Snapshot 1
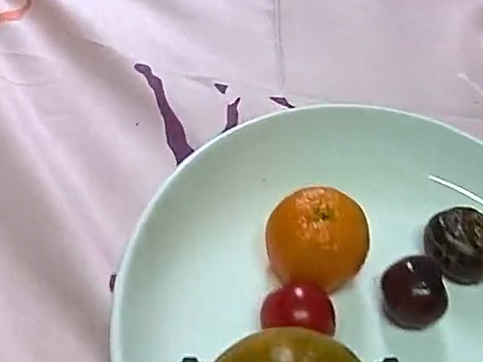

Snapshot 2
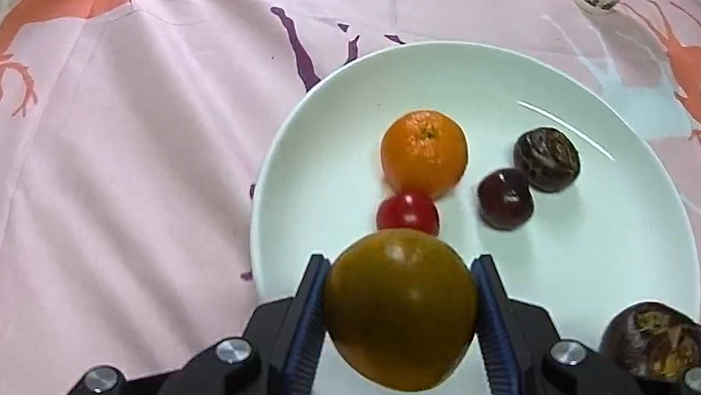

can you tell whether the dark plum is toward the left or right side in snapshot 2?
right
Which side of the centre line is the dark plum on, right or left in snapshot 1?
right
